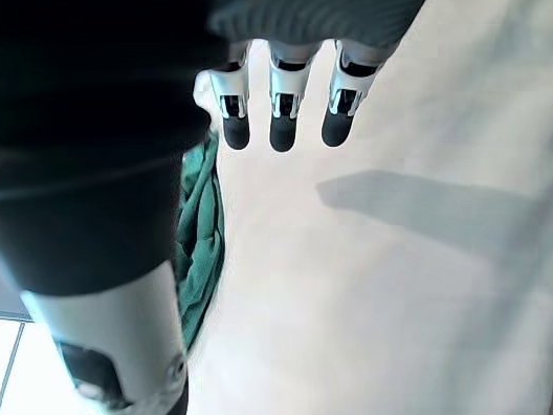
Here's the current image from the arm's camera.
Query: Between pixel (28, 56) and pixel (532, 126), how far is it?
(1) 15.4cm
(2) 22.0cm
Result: 2
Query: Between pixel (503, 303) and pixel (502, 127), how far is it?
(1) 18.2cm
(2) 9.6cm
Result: 2
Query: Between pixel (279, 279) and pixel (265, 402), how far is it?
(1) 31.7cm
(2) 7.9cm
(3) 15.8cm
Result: 2
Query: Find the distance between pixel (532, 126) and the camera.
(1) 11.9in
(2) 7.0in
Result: 2
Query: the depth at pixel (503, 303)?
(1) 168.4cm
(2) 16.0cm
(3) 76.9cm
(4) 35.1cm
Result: 2
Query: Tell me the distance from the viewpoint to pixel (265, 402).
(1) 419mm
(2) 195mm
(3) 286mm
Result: 2
